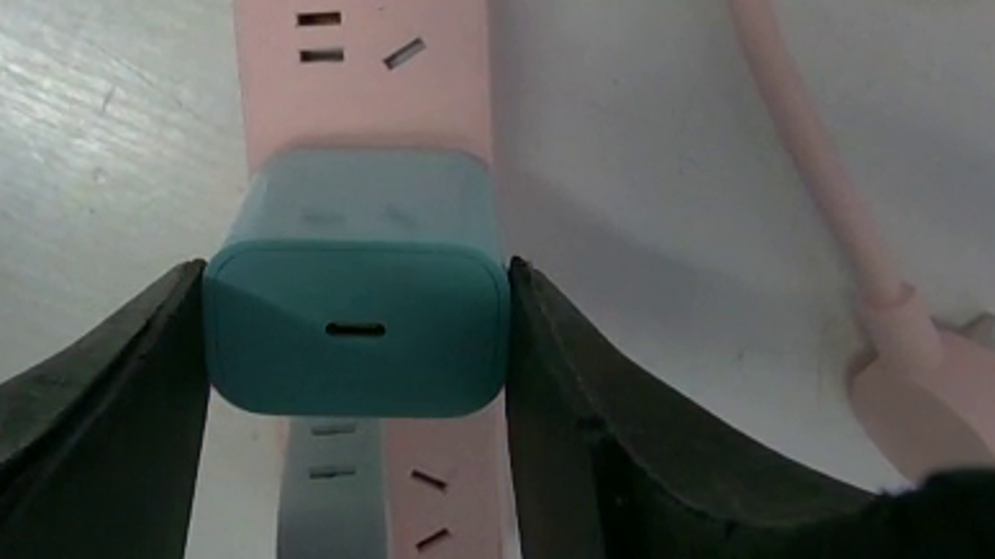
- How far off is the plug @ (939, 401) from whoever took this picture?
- 7 in.
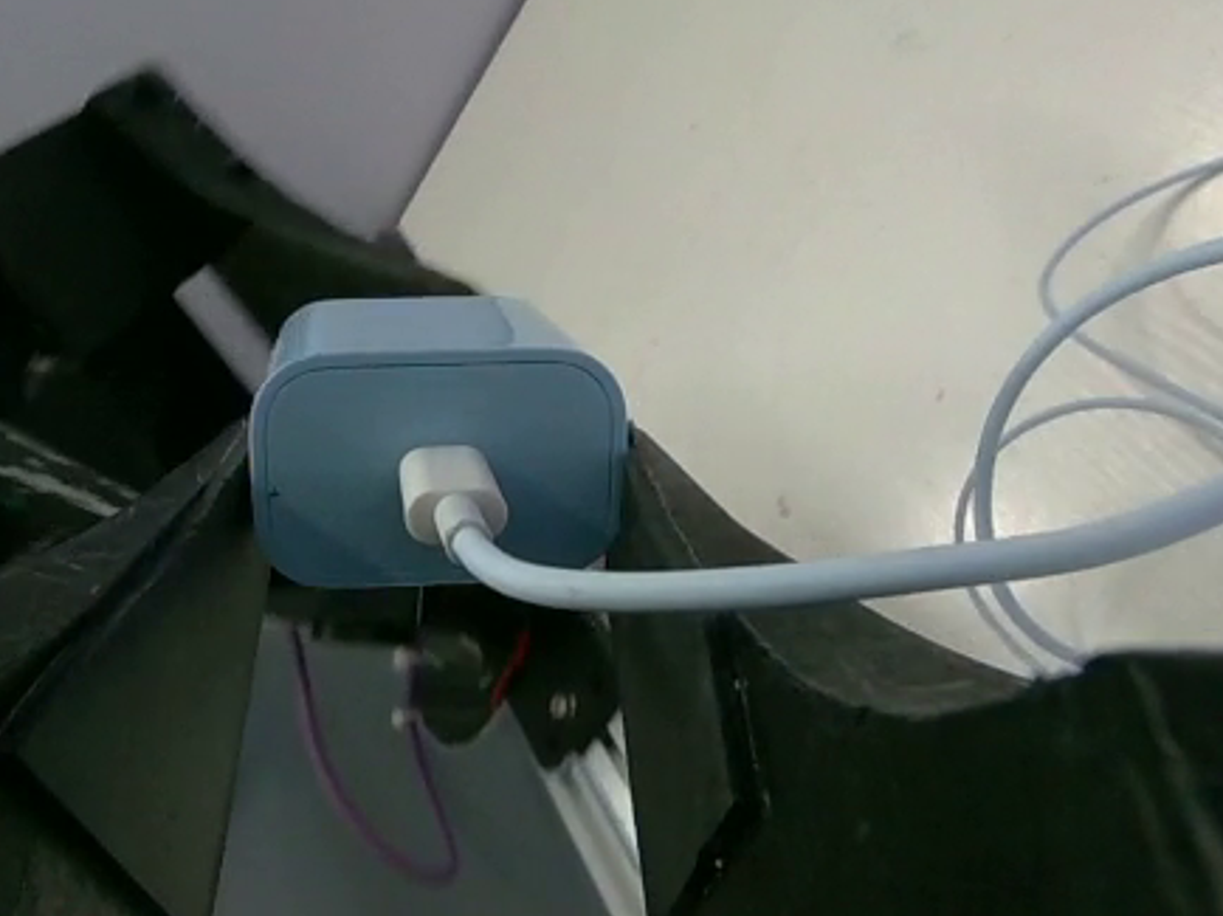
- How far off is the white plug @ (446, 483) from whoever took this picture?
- 5 in.
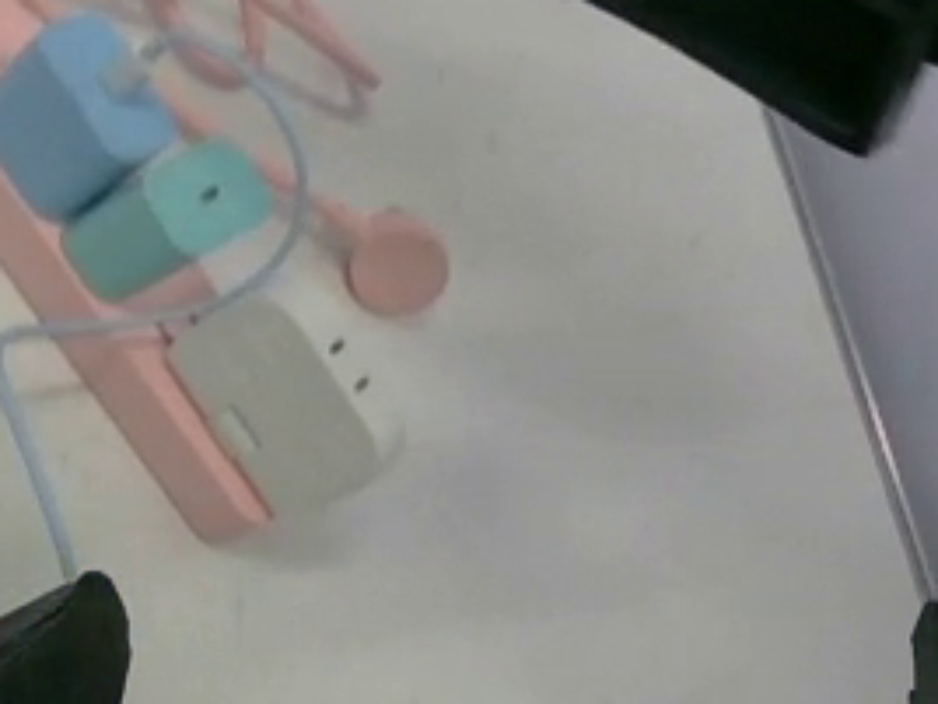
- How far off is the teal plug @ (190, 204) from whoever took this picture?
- 15 in.
